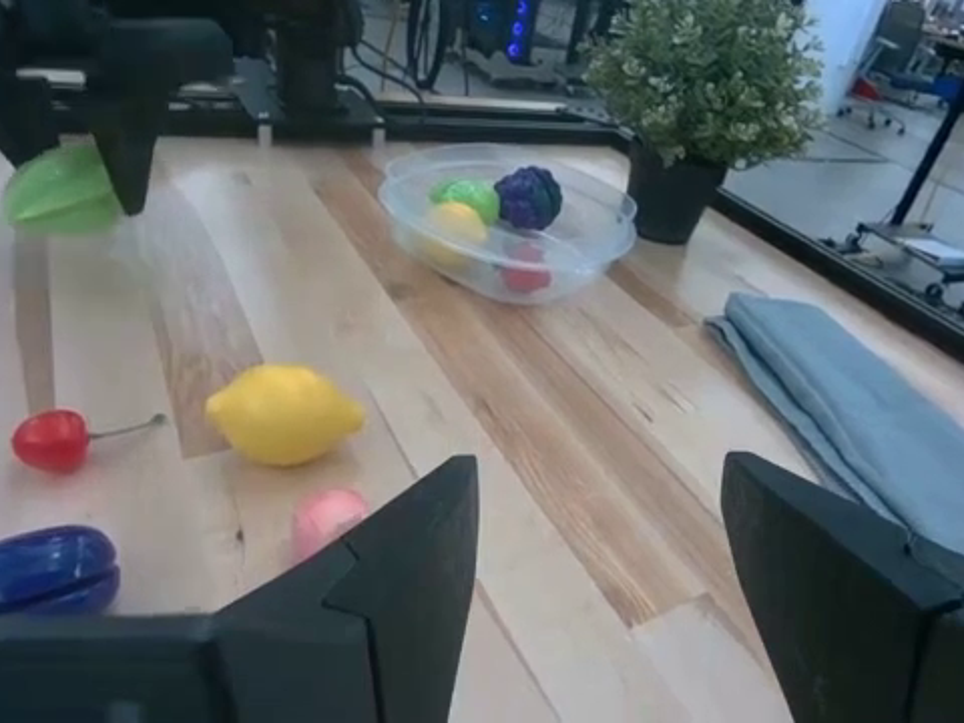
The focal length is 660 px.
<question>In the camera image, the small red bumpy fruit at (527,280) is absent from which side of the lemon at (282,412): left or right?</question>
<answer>left</answer>
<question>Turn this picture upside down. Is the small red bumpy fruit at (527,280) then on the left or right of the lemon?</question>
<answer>left</answer>
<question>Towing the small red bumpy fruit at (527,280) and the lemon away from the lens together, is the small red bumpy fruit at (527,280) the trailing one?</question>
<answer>no</answer>
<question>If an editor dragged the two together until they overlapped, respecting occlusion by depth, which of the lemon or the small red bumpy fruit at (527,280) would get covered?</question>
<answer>the small red bumpy fruit</answer>
